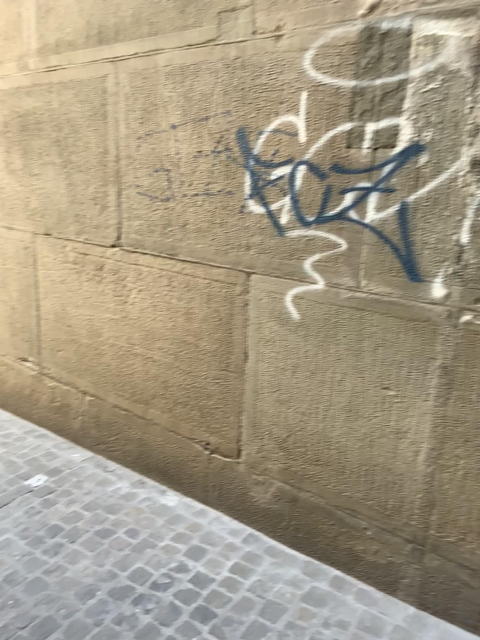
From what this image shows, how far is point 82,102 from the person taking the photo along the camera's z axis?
8.98 ft

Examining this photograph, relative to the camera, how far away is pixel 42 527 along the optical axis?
2.52 m

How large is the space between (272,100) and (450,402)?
128 cm

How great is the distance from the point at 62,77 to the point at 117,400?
176cm

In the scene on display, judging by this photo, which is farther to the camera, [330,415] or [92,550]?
[92,550]

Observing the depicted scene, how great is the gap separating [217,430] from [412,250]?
127cm

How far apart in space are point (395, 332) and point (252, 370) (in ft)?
2.26

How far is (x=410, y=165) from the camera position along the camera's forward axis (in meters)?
1.74

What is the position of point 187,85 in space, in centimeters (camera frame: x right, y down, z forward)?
(-23, -100, 228)

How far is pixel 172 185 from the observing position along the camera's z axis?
2441 millimetres

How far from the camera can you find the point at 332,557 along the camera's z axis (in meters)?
2.21

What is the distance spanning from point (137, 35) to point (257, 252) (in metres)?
1.17

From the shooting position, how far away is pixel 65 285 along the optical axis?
124 inches

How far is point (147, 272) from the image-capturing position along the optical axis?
2.65 meters

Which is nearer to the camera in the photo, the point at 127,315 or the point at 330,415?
the point at 330,415

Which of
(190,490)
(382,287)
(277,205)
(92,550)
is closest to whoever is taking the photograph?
(382,287)

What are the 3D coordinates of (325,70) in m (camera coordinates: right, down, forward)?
(0.29, -0.87, 1.87)

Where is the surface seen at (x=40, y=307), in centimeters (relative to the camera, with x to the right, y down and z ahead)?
(-127, -7, 336)

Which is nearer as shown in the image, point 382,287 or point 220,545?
point 382,287

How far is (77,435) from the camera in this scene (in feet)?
10.9

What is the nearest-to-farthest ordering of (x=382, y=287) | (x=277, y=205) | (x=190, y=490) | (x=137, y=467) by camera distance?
(x=382, y=287) < (x=277, y=205) < (x=190, y=490) < (x=137, y=467)

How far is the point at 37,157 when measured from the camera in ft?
10.1

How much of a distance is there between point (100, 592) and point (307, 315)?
1369 mm
